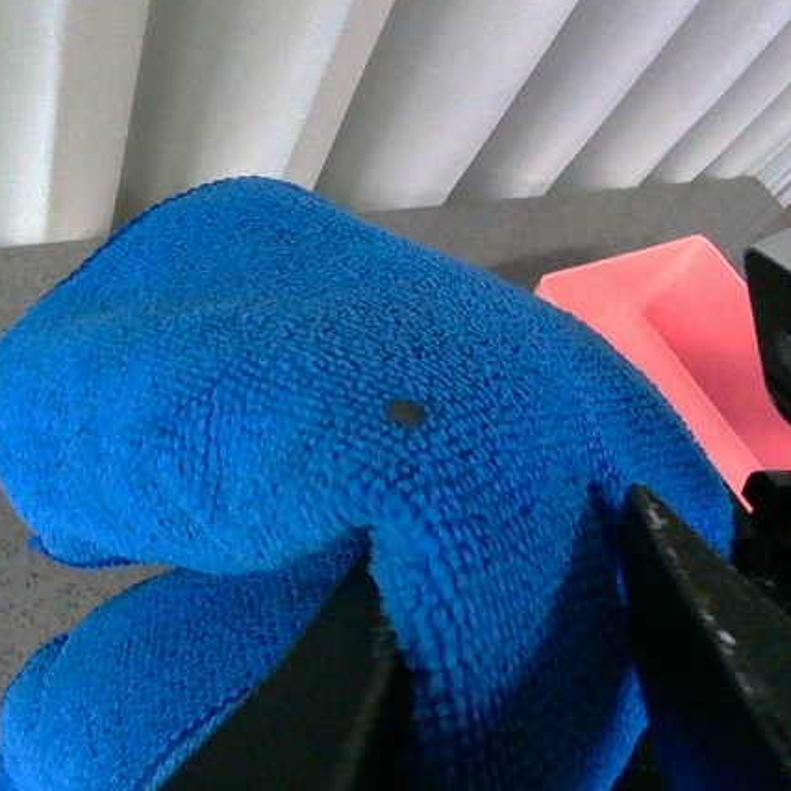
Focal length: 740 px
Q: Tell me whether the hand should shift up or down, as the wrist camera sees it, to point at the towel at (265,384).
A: up
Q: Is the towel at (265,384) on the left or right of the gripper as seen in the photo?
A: left
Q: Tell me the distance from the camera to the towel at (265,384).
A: 3.3 inches
